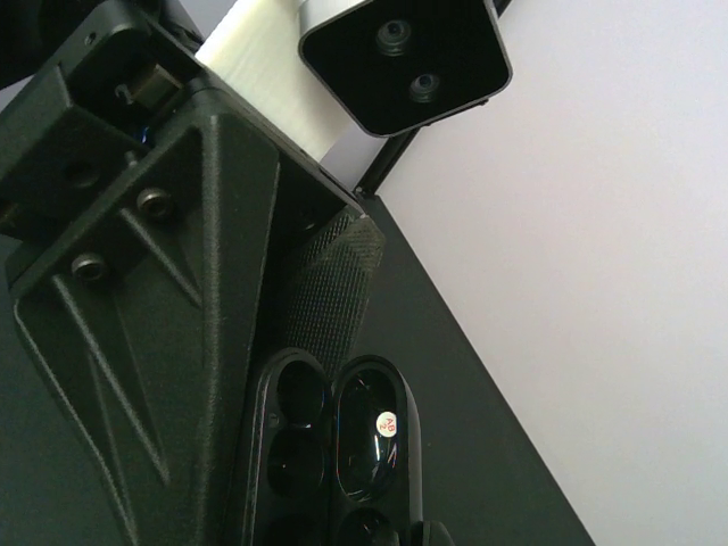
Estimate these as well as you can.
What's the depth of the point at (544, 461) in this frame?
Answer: 71.2 cm.
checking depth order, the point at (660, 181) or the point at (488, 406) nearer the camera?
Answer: The point at (660, 181).
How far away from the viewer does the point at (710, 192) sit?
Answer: 55.2 cm.
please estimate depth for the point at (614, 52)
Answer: 63.5 cm.
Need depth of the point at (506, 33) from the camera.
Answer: 76.2 cm.
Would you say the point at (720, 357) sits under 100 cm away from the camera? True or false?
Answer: True.
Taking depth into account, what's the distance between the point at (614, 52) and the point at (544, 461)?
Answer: 58.5 cm.
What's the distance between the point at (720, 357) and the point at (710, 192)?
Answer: 19.5 cm.
